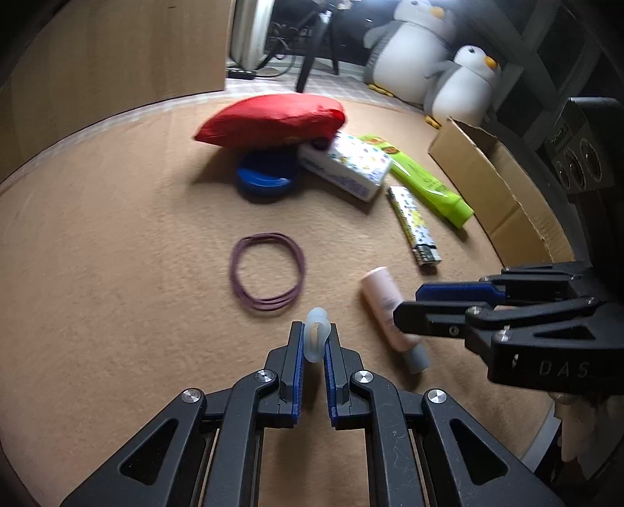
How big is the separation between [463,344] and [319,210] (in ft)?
0.520

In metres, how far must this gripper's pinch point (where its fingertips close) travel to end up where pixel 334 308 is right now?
0.024

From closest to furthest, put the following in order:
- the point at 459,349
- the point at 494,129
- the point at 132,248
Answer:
1. the point at 132,248
2. the point at 459,349
3. the point at 494,129

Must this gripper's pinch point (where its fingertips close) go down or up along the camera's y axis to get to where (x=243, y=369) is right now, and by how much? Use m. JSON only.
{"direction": "down", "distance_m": 0.022}

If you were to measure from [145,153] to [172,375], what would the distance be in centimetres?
20.4

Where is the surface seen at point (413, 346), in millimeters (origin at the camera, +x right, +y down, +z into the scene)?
(62, 50, 135)

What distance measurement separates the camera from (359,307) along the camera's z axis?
15.3cm

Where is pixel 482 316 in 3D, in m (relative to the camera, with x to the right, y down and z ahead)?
(0.072, 0.022, 0.082)

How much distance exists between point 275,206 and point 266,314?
3.26 inches

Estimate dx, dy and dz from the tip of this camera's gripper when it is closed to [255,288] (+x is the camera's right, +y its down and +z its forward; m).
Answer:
(-0.035, -0.021, 0.013)

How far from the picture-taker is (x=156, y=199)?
155 mm

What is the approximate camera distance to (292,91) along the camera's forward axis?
0.296m

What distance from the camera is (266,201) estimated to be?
176mm

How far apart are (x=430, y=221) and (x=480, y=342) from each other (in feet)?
0.533

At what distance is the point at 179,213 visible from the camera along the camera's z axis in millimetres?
154

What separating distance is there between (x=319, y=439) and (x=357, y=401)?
63 mm

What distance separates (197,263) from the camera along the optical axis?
14.1 centimetres

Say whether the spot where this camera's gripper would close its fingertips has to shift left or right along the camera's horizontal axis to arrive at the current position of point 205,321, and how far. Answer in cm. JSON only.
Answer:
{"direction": "left", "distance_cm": 6.2}

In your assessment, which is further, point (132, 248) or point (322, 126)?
point (322, 126)

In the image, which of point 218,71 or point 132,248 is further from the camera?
point 218,71

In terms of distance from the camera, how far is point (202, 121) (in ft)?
0.698

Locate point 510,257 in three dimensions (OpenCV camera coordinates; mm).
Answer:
(222, -10, 204)

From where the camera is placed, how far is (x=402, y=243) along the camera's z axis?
189 millimetres

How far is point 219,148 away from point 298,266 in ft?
0.464

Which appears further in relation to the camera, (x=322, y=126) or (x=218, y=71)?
(x=218, y=71)

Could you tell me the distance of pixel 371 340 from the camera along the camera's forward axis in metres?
0.144

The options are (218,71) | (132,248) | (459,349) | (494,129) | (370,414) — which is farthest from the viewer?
(494,129)
